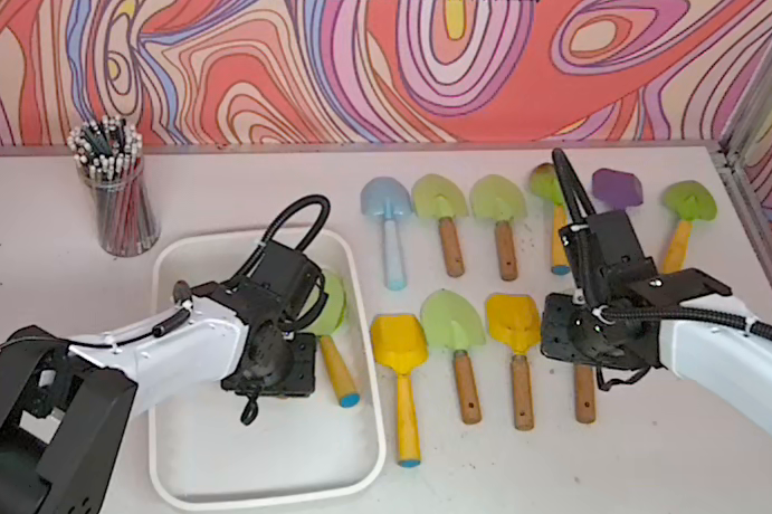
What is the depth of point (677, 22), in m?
1.108
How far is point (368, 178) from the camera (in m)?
1.206
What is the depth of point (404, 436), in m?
0.919
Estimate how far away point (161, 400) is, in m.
0.603
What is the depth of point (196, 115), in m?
1.223
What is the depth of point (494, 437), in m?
0.941
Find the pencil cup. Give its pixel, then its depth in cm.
(107, 152), 97.5 cm
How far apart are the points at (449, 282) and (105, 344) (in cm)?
60.8
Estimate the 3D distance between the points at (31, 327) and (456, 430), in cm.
55.7
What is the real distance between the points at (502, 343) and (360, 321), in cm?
18.3
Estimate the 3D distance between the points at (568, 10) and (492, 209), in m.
0.284
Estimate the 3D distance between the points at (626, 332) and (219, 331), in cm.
32.7
